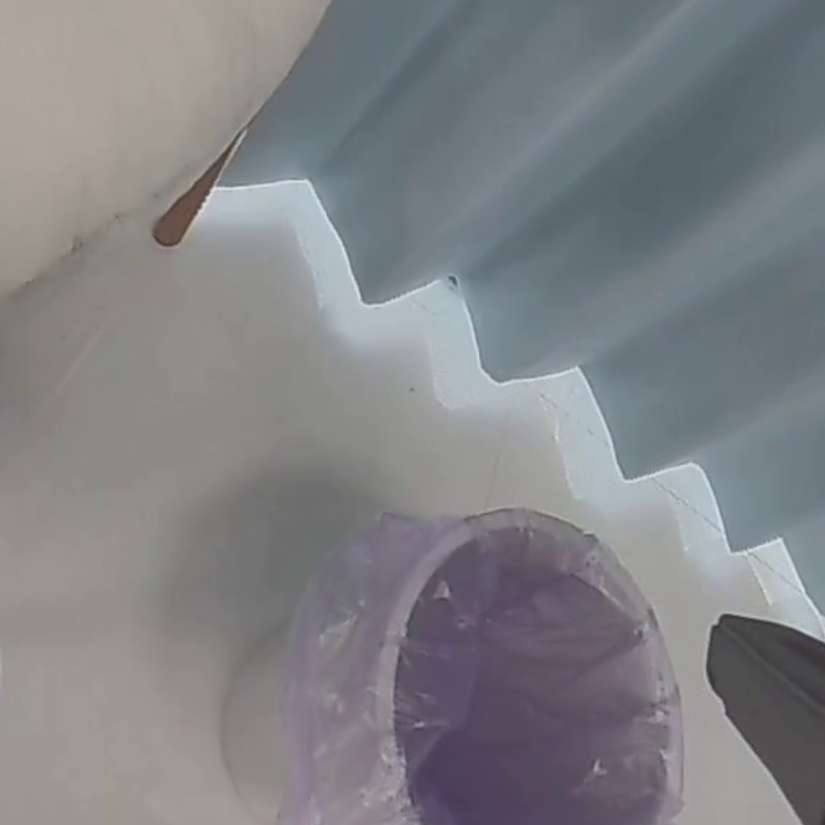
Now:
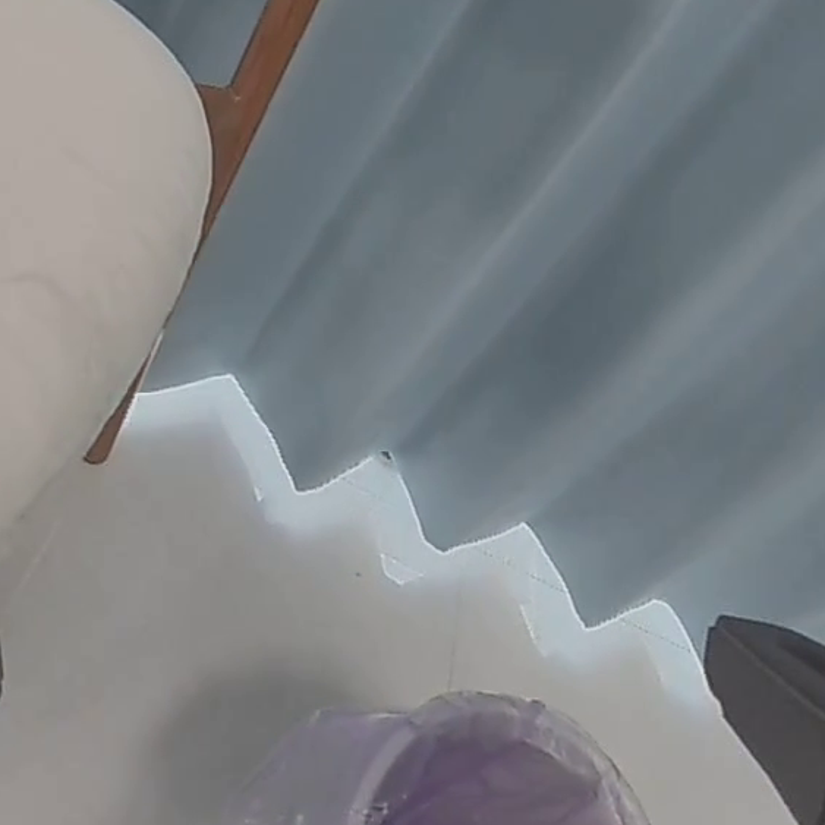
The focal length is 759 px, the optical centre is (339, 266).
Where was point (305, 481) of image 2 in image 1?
[371, 294]
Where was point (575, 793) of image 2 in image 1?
[617, 633]
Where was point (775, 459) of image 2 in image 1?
out of view
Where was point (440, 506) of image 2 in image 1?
[501, 337]
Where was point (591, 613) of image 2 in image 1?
[629, 466]
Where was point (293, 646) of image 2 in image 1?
[342, 451]
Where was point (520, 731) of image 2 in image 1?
[572, 564]
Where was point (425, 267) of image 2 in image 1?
[532, 84]
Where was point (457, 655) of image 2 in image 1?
[496, 486]
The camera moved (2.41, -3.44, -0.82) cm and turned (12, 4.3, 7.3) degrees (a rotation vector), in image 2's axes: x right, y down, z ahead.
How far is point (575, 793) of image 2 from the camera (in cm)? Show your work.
In image 1: (617, 633)
Lens distortion: too large to triangulate
Depth ~ 39.8 cm
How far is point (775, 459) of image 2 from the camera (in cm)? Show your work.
In image 1: out of view, so can't triangulate
Depth ~ 63.5 cm
